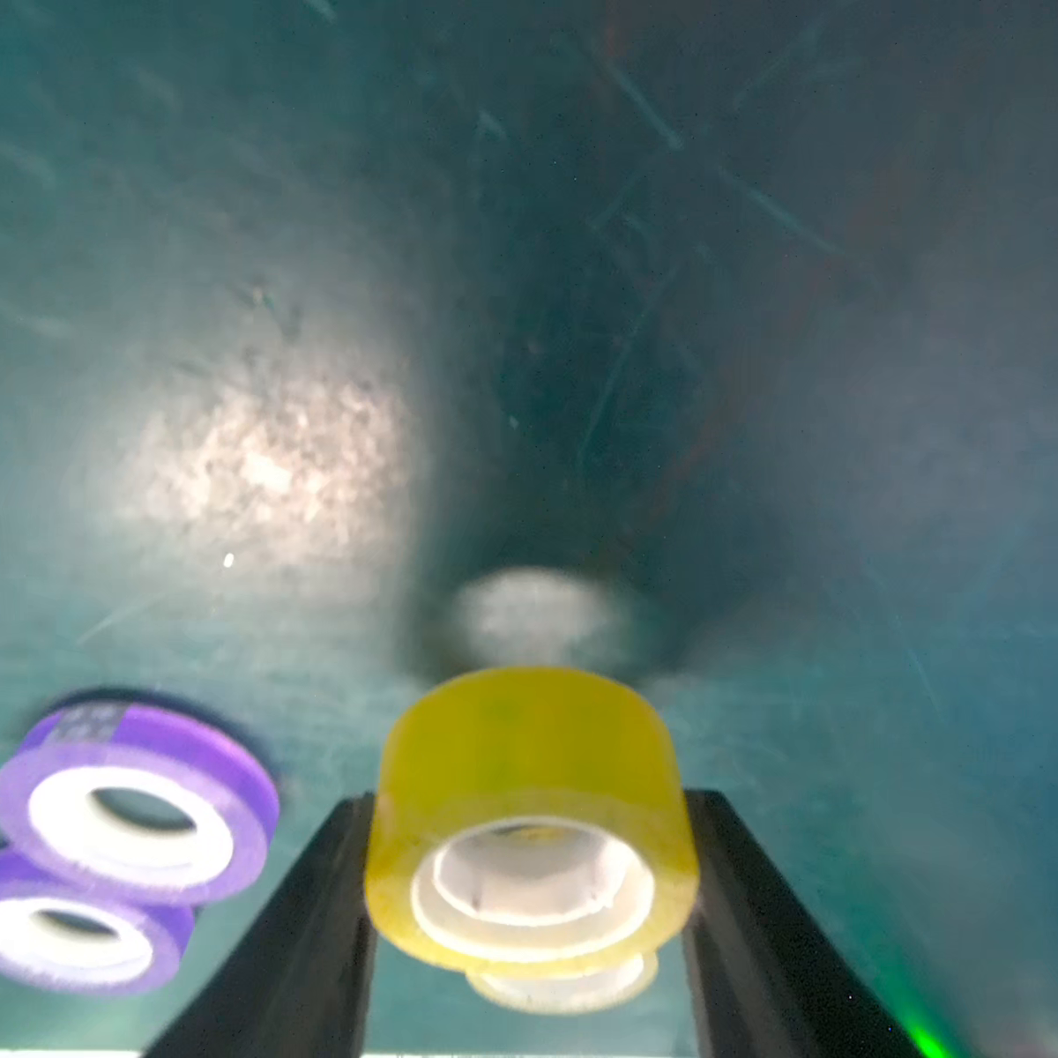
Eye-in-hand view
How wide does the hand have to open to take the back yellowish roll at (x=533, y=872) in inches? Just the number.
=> 1.7
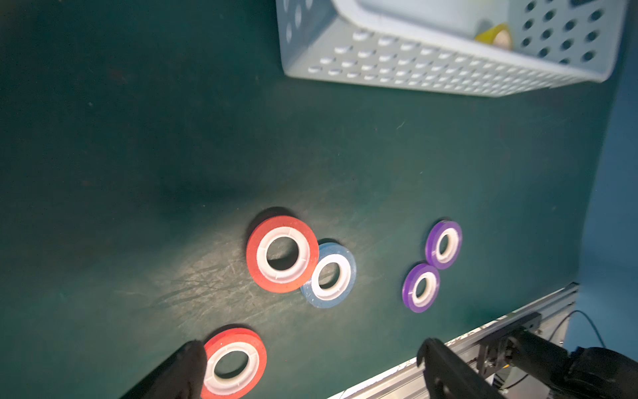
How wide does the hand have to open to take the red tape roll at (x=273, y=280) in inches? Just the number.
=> 2.2
